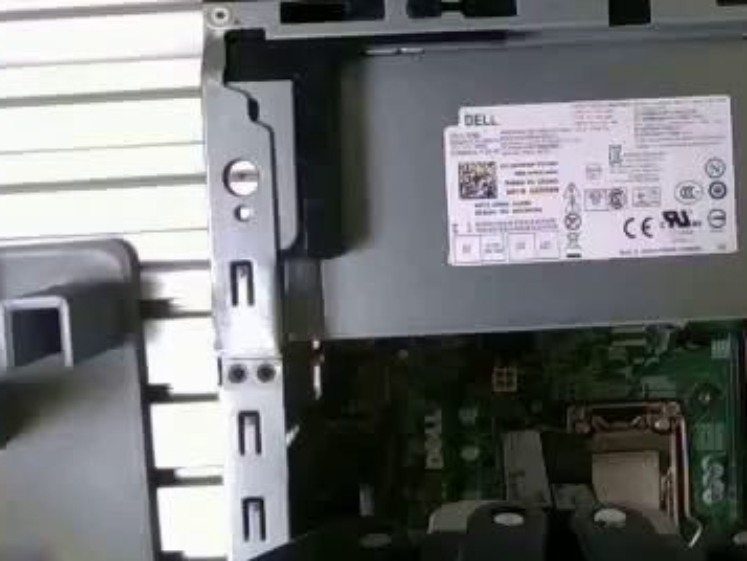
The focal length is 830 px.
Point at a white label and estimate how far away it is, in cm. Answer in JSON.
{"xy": [538, 202], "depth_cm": 22.3}
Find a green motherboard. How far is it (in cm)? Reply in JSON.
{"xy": [436, 425], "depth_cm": 36.7}
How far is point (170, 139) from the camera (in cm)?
37.8
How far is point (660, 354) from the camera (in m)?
0.368
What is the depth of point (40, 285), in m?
0.374
